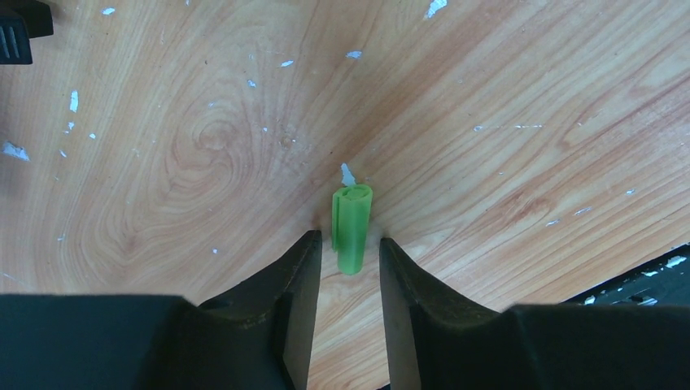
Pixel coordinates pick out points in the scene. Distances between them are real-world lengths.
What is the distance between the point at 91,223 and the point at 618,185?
0.711 ft

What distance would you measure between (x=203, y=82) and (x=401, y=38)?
0.065 meters

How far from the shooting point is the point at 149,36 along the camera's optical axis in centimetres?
10.7

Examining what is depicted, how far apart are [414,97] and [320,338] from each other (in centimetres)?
14.5

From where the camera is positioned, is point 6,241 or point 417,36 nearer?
point 417,36

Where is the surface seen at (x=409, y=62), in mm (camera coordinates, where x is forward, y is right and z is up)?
(105, 18, 41)

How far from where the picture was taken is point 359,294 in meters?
0.172

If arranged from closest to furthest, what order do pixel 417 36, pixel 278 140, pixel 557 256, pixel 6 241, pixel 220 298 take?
1. pixel 220 298
2. pixel 417 36
3. pixel 278 140
4. pixel 557 256
5. pixel 6 241

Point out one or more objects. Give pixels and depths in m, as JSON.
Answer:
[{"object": "small green cap", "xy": [351, 227], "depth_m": 0.137}]

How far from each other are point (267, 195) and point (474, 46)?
9.0 cm

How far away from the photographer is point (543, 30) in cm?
9.7

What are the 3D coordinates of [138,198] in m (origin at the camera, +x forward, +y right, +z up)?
(0.146, -0.089, 0.000)

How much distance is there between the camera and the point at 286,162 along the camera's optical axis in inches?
5.12

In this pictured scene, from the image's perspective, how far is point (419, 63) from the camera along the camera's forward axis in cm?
10.5

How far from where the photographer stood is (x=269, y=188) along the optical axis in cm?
13.8

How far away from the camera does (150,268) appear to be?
17.3cm

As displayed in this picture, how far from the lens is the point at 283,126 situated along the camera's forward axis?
0.121m

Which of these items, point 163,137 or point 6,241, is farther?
point 6,241
